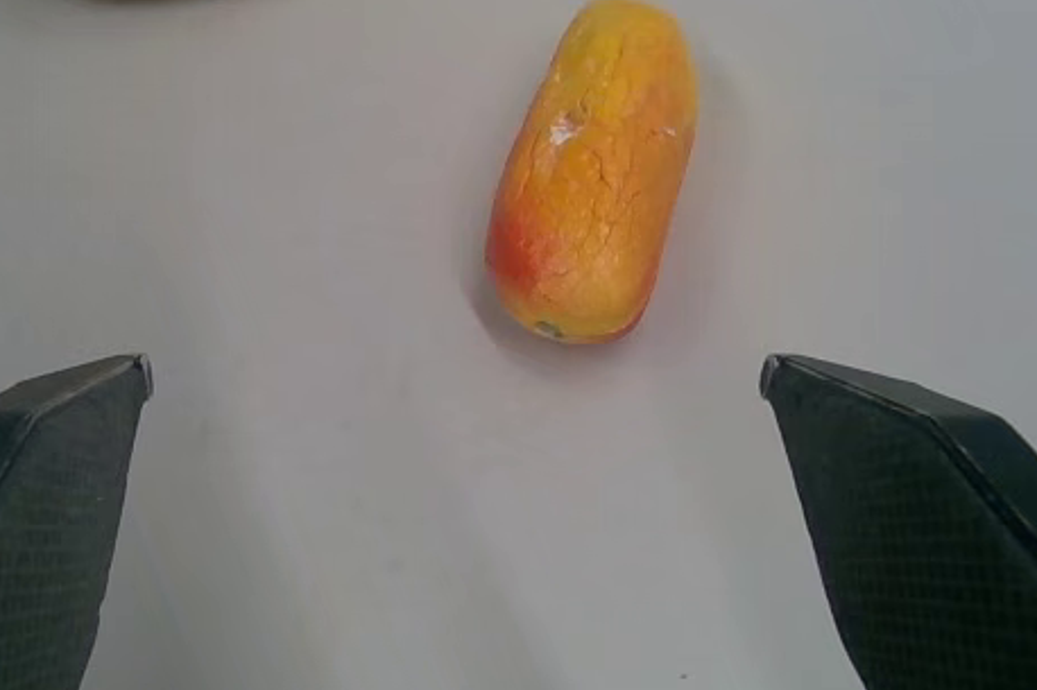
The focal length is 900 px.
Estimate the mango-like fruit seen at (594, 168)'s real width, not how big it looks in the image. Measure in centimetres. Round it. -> Just about 5 cm.
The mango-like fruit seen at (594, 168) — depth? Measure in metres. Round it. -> The mango-like fruit seen at (594, 168) sits about 0.23 m away.
